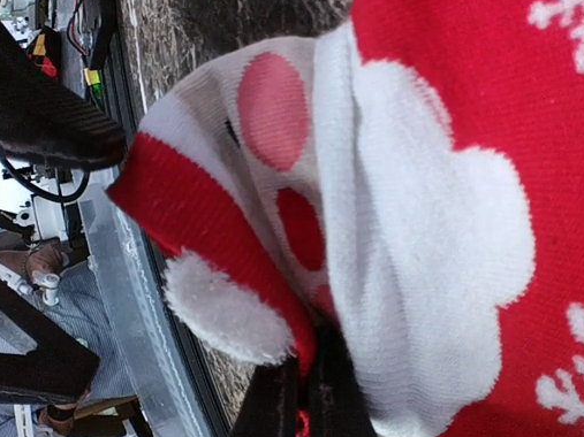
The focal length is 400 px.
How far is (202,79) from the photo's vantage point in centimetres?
7.0

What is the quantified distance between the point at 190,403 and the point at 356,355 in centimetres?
21.2

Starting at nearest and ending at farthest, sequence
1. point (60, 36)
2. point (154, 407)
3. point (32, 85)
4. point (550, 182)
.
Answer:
point (550, 182) → point (32, 85) → point (154, 407) → point (60, 36)

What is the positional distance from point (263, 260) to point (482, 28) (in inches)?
2.00

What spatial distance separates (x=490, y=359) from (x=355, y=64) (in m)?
0.050

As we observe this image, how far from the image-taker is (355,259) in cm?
6.4

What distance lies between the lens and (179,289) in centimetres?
6.2

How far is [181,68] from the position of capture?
128mm

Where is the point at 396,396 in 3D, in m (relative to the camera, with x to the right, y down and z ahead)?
(0.019, 0.032, 0.065)

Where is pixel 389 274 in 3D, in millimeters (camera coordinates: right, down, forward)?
(16, 9, 63)

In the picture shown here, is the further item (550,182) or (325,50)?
(325,50)

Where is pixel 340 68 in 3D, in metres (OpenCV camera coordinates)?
(0.008, -0.025, 0.061)

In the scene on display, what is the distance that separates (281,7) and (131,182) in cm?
4.9

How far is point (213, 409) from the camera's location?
206 millimetres

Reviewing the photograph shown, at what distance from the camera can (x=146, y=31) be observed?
0.506 feet

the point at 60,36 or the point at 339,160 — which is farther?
the point at 60,36

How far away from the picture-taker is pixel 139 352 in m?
0.372

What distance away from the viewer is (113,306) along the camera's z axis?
18.47 inches

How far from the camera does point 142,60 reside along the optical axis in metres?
0.166

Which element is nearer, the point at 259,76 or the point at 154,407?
the point at 259,76

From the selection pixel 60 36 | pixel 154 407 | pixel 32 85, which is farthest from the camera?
pixel 60 36

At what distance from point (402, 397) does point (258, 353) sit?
0.089ft
